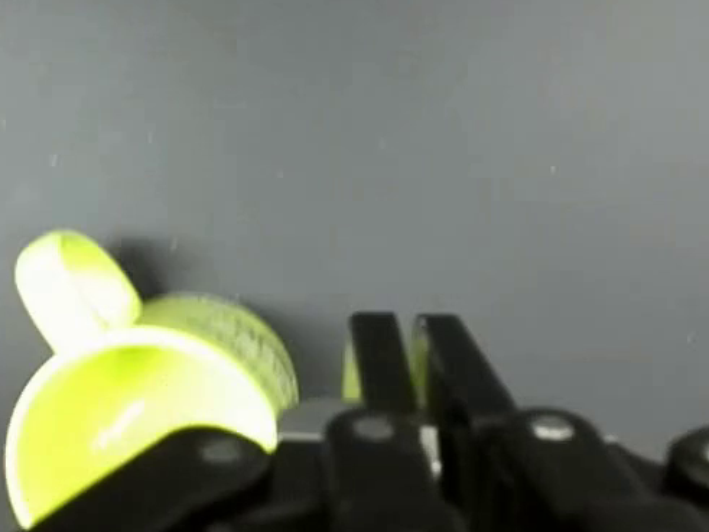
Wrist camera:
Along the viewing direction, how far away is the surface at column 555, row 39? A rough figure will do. 0.40 m
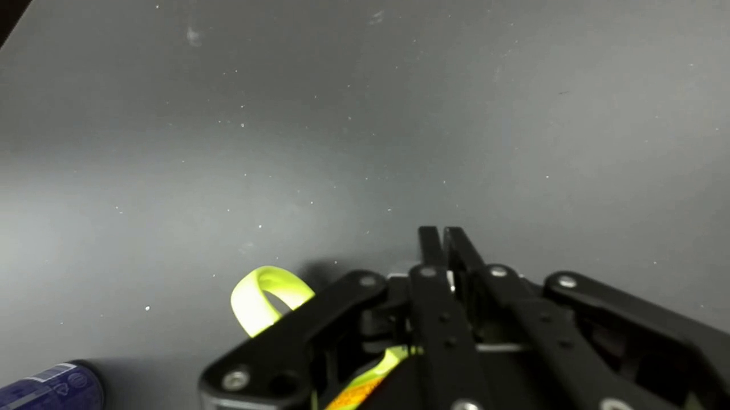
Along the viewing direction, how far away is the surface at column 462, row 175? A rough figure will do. 0.27 m
